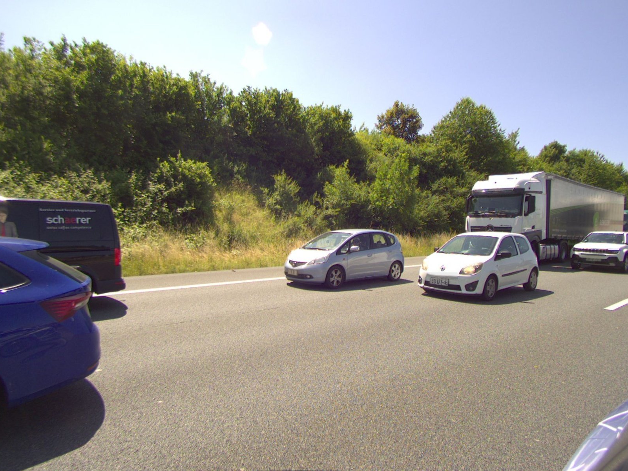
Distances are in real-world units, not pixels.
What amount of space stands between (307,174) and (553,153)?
51.1m

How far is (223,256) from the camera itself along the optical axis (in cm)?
1552

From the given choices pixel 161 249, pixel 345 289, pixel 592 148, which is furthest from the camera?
pixel 592 148

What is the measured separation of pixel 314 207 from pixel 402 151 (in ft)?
44.7

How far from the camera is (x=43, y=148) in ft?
56.2

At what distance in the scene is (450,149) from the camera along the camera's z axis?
125 feet

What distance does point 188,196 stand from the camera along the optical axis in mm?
20406

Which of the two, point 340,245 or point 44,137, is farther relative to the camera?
point 44,137

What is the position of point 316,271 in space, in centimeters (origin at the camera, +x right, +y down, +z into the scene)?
(5, 87, 973)

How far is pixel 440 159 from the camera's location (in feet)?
121

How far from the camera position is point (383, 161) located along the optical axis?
106 ft

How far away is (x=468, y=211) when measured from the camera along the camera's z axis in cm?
1794

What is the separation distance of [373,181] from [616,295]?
22001mm

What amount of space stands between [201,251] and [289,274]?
19.8 feet

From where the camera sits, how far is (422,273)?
370 inches

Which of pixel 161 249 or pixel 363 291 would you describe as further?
pixel 161 249

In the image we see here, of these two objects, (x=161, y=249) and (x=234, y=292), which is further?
(x=161, y=249)

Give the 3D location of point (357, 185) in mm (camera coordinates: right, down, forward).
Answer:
(3064, -3369, 27648)

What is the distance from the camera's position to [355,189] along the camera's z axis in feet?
90.5

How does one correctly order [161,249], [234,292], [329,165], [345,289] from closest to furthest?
[234,292], [345,289], [161,249], [329,165]

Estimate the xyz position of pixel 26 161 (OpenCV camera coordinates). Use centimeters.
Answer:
(-1265, -311, 1658)

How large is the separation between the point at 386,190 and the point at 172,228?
1555cm

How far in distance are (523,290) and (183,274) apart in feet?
32.0
